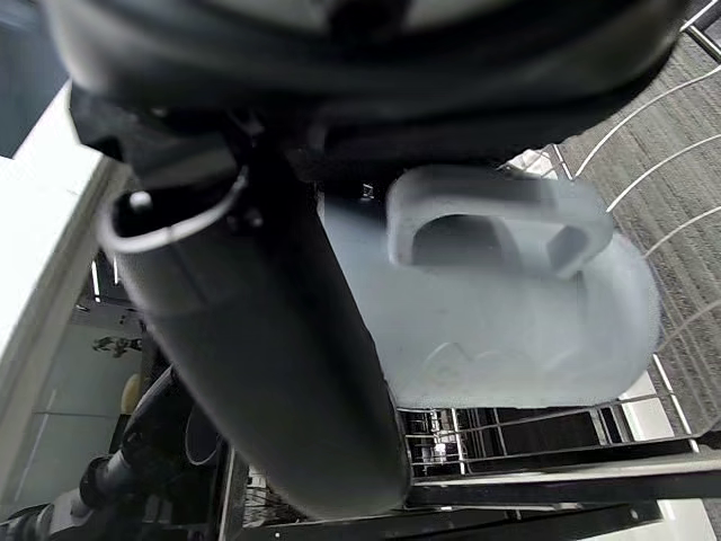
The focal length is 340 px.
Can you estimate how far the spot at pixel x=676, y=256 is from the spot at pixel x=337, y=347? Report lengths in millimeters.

Approximately 690 mm.

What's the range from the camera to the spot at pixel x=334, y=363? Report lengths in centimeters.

The camera is 6.3 cm from the spot at pixel x=334, y=363.

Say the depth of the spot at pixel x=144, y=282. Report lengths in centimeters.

Looks like 5.0 cm.

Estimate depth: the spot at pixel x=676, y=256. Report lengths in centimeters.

Depth: 53.4 cm.

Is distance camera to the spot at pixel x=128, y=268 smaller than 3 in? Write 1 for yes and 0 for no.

1

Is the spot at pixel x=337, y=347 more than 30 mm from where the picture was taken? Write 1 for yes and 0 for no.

1

